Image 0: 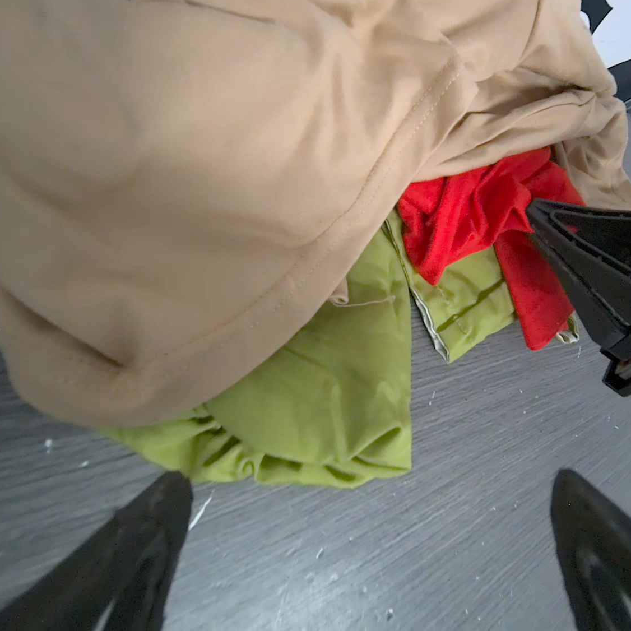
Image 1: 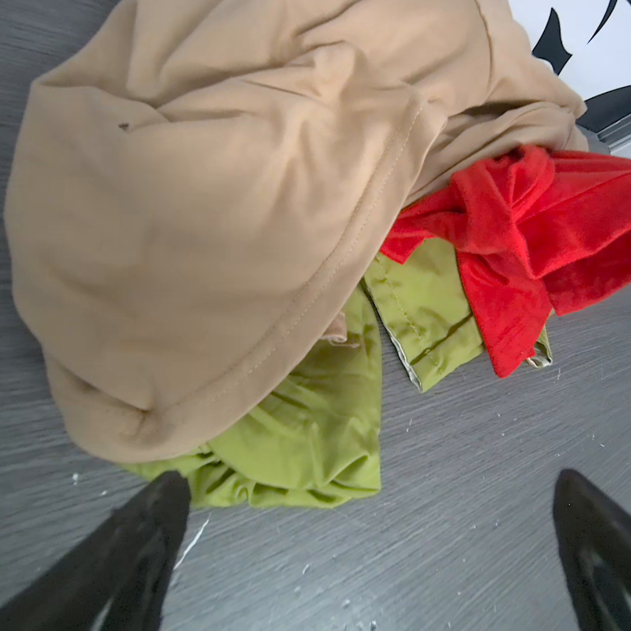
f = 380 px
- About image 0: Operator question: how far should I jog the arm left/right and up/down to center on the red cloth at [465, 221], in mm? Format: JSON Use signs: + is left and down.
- {"left_mm": -61, "down_mm": -22}
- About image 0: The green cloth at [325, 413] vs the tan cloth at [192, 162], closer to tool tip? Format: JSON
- {"value": "green cloth"}
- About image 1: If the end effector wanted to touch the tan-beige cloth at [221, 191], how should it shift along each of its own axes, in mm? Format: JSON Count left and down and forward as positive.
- {"left_mm": 59, "down_mm": -48, "forward_mm": 101}
